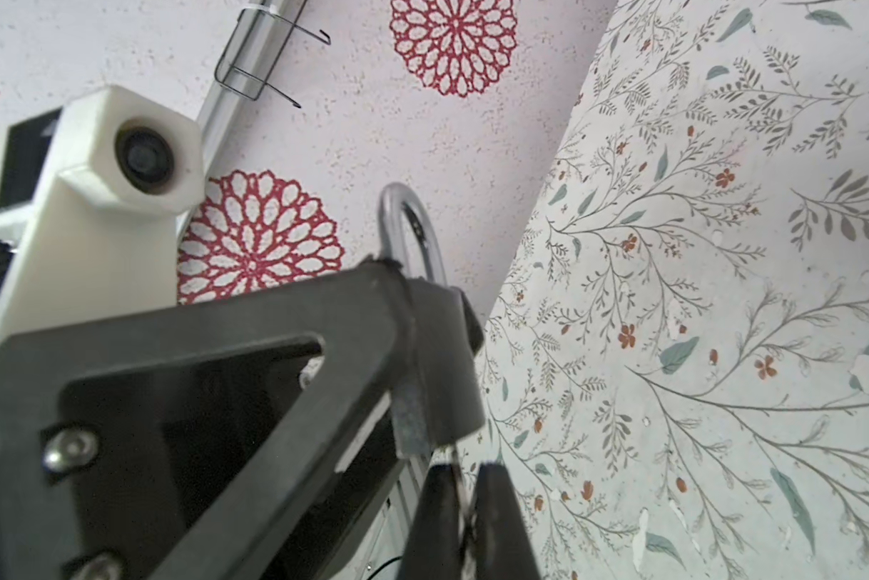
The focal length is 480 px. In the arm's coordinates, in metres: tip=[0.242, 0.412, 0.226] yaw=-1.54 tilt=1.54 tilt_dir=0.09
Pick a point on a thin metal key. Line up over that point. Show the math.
Thin metal key: pixel (465, 515)
Spot straight below the gripper: (464, 493)
Error right in the picture ≈ 0.010 m
Error up in the picture ≈ -0.011 m
Picture right, in the arm's axes = (cos(yaw), sin(yaw)) = (cos(-1.54), sin(-1.54)) = (0.031, -1.000)
Picture up, in the arm's axes = (-sin(yaw), cos(yaw)) = (1.000, 0.031)
Move = error right × picture right + error up × picture up = 0.010 × (0.031, -1.000) + (-0.011) × (1.000, 0.031) = (-0.011, -0.010) m
Target = tip + move = (0.242, 0.412) + (-0.011, -0.010) = (0.231, 0.402) m
Distance to move = √((-0.011)² + (-0.010)²) = 0.015 m
Lined up before moving (within 0.02 m)? 0.015 < 0.02, so yes
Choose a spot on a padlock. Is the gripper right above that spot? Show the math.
Padlock: pixel (440, 358)
Spot straight below the gripper: (464, 493)
Error right in the picture ≈ 0.020 m (measured parallel to the ground, though from here the point appears left of the landing spot)
Error up in the picture ≈ 0.008 m
Picture right, in the arm's axes = (cos(yaw), sin(yaw)) = (cos(-1.54), sin(-1.54)) = (0.031, -1.000)
Picture up, in the arm's axes = (-sin(yaw), cos(yaw)) = (1.000, 0.031)
Move = error right × picture right + error up × picture up = 0.020 × (0.031, -1.000) + 0.008 × (1.000, 0.031) = (0.009, -0.020) m
Target = tip + move = (0.242, 0.412) + (0.009, -0.020) = (0.251, 0.392) m
Distance to move = √(0.009² + (-0.020)²) = 0.022 m
Lined up (within 0.02 m)? 0.022 ≥ 0.02, so no
